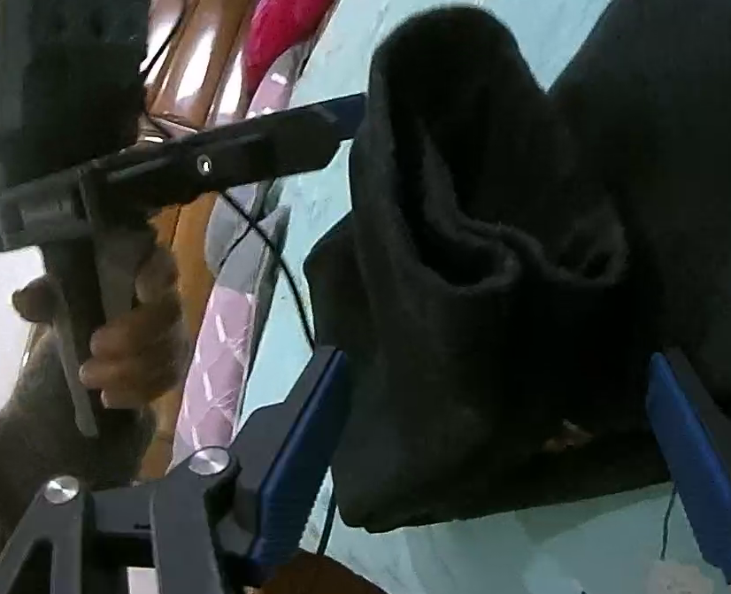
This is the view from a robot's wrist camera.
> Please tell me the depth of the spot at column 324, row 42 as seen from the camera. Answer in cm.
approx. 100 centimetres
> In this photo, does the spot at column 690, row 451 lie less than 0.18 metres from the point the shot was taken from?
yes
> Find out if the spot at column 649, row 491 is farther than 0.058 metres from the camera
yes
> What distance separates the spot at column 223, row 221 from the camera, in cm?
approx. 125 centimetres
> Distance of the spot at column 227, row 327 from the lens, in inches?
approx. 43 inches
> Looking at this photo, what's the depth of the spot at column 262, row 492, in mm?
approx. 81 millimetres
